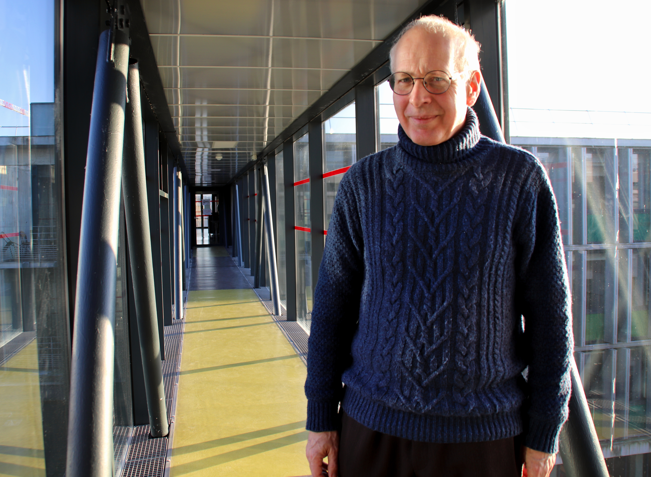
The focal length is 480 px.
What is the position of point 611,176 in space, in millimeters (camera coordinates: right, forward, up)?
(943, 1583, 205)

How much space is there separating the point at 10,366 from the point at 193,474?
1.56m

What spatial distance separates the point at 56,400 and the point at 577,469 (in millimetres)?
1620

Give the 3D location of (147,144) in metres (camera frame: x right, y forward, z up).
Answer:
(-1.74, 4.70, 0.92)

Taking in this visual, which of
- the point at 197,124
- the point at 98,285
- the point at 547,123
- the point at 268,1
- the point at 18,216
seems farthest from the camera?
the point at 197,124

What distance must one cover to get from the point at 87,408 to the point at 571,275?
1651 mm

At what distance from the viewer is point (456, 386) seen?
95 centimetres

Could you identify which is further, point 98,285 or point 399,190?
point 98,285

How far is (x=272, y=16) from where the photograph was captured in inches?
95.5

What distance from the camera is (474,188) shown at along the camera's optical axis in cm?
98

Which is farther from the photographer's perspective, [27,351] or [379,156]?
[27,351]

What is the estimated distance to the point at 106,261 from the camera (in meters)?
1.25

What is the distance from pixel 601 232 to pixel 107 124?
164 cm

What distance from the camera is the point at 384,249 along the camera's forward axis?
3.33ft

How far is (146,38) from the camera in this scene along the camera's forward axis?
2619mm

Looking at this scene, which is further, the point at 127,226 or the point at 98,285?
the point at 127,226

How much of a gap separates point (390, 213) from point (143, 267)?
5.63 feet

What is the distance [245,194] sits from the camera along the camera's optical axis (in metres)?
13.3

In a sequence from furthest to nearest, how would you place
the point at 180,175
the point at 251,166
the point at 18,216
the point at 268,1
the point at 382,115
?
the point at 251,166
the point at 180,175
the point at 382,115
the point at 268,1
the point at 18,216

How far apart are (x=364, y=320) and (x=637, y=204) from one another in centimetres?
98

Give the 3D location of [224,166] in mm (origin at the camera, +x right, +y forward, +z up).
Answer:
(-2300, 10977, 1659)

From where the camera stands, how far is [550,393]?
0.97m

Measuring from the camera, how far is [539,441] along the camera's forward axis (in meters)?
0.97
